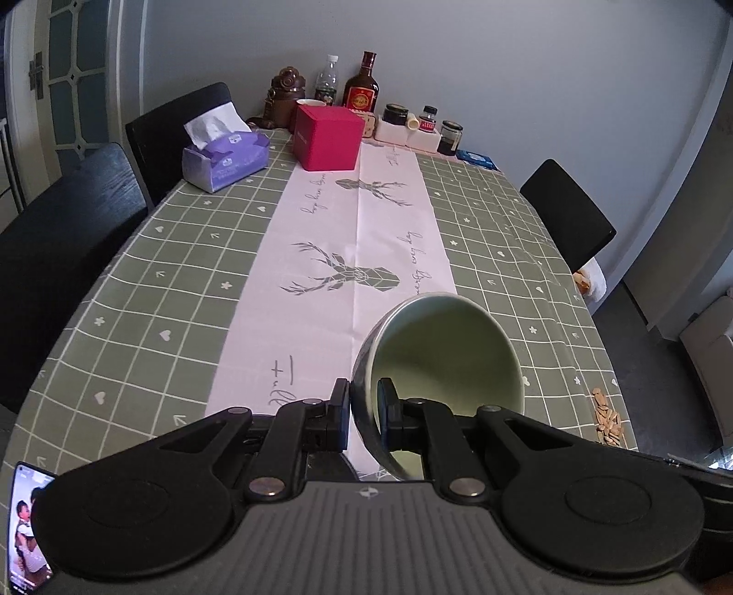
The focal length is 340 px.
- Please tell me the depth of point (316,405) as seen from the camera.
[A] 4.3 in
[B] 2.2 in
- A
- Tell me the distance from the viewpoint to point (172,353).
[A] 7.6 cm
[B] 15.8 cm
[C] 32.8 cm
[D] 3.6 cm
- C
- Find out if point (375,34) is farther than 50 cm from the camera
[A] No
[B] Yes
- B
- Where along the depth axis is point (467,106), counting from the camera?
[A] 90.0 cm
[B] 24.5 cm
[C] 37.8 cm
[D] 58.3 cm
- A
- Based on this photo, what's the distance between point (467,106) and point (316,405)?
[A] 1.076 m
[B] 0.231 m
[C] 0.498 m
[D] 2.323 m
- A
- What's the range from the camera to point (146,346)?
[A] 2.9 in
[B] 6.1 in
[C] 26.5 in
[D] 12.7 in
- D
